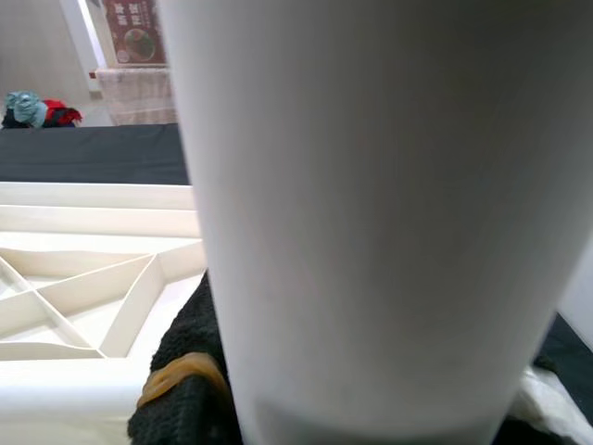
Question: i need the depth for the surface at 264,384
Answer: 2.5 in

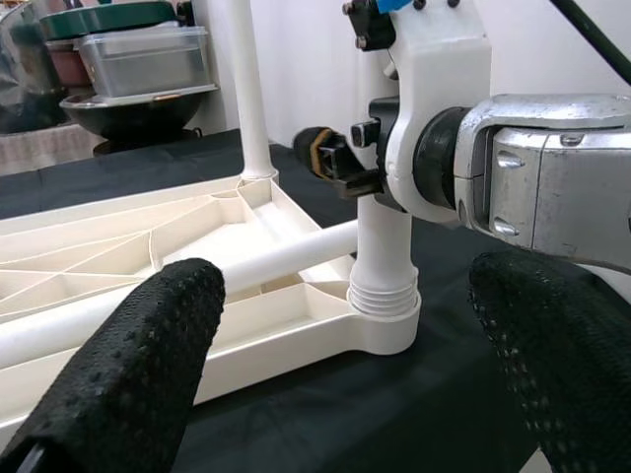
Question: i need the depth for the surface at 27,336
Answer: 9.8 in

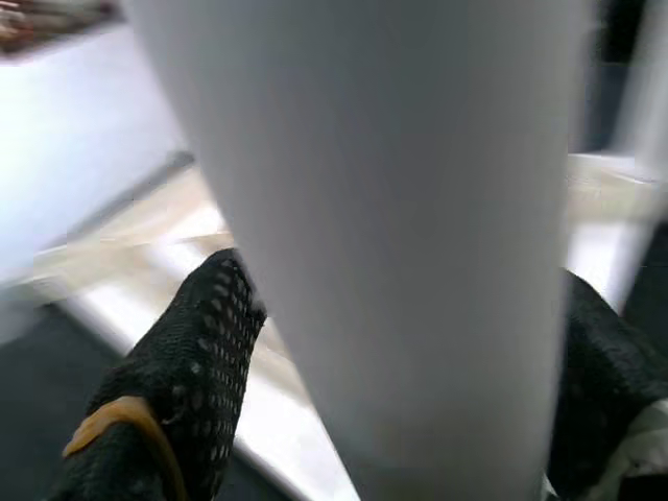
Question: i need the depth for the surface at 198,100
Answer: 1.8 in

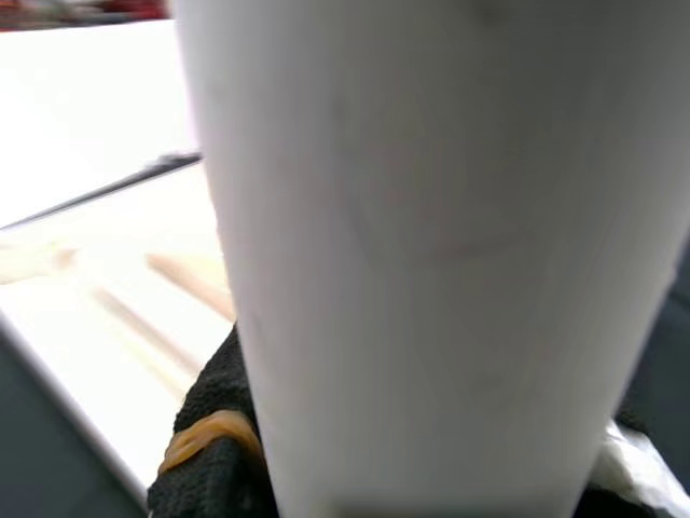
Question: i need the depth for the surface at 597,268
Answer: 1.9 in

